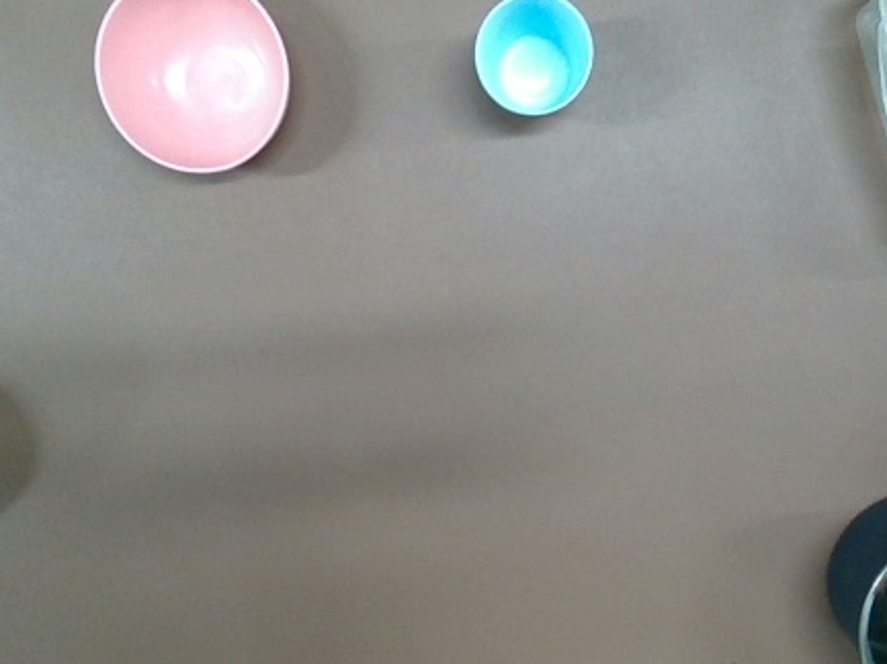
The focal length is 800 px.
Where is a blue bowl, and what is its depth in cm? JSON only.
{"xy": [535, 42], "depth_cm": 57.9}
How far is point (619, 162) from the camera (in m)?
0.606
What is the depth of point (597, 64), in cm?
59.0
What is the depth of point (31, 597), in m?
0.693
